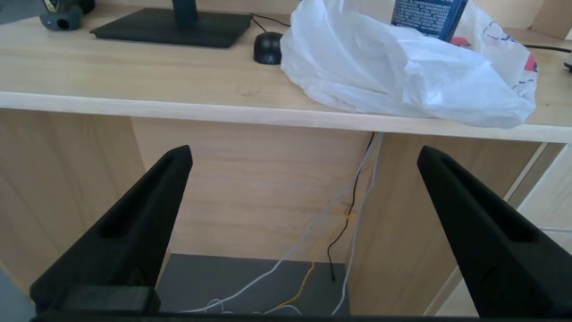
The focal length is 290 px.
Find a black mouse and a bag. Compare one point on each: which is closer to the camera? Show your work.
Black mouse: at (266, 43), depth ≈ 39.6 cm
Bag: at (368, 67), depth ≈ 26.3 cm
Compare the depths: 26.3 < 39.6
Answer: bag
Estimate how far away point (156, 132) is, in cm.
80.7
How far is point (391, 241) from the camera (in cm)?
71.2
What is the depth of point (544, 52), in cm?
49.1
